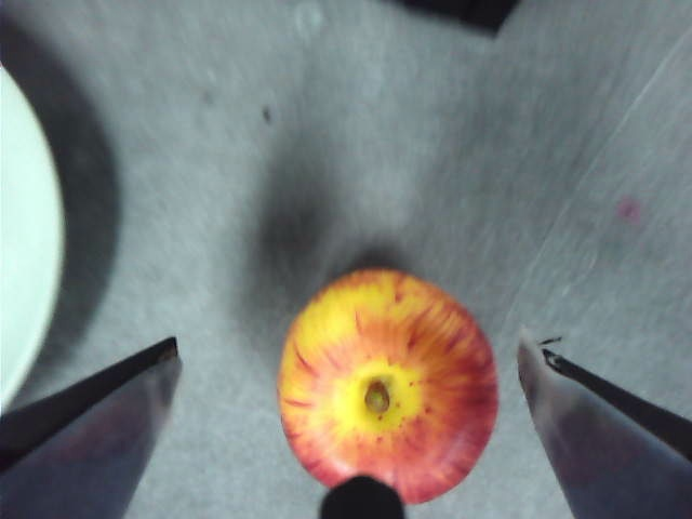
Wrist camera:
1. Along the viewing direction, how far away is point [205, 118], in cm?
Approx. 20.1 cm
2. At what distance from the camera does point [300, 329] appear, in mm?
Approx. 150 mm
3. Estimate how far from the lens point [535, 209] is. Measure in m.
Approx. 0.209 m
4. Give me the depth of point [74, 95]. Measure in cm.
Approx. 19.8 cm
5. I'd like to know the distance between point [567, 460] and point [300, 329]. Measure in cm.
Approx. 7.9 cm
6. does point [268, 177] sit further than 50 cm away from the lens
No
